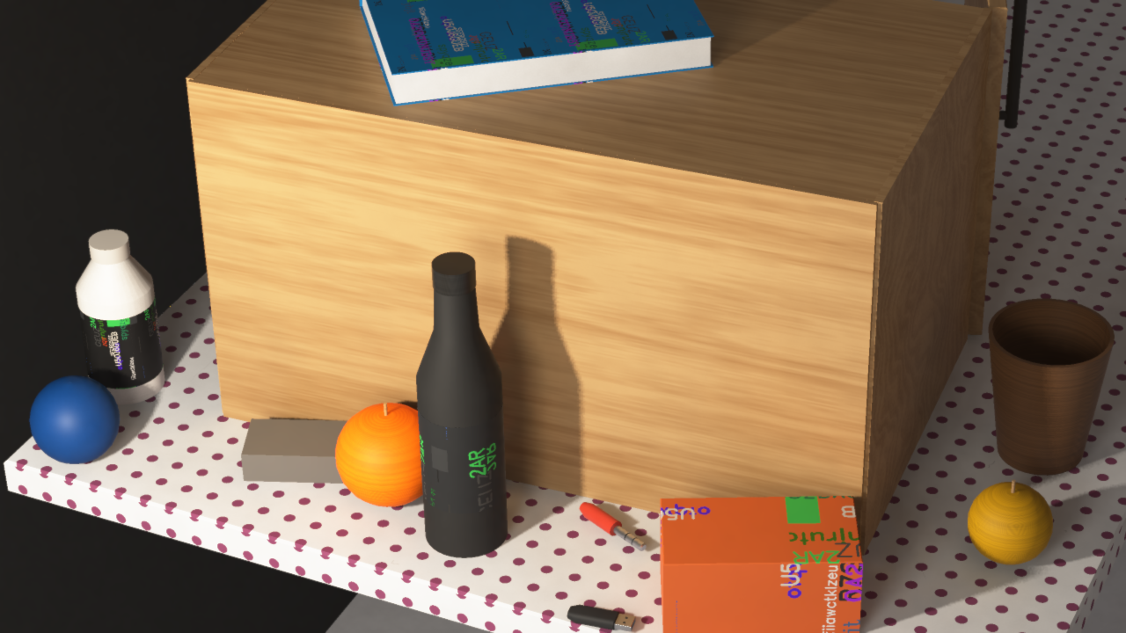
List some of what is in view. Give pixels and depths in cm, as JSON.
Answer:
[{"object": "cup", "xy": [1046, 381], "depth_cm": 195.9}]

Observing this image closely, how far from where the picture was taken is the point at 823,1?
2.03m

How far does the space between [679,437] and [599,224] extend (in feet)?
0.58

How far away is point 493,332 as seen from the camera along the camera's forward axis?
195.8 cm

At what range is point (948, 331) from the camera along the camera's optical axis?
2089 mm

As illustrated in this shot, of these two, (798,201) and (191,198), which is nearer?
(798,201)

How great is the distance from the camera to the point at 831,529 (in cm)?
186.7

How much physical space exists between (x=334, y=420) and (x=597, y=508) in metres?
0.22

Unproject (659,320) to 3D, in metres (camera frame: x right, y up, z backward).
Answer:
(0.067, -0.003, -1.897)

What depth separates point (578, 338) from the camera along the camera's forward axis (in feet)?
6.34

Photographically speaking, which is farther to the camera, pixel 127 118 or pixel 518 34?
pixel 127 118

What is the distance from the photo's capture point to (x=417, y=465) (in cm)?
196.5

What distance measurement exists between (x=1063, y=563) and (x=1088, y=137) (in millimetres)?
616

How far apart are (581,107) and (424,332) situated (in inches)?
8.35

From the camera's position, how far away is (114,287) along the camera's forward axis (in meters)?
2.07

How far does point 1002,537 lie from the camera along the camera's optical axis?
6.236 feet

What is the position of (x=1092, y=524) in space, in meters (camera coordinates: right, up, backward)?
(0.383, -0.150, -1.969)
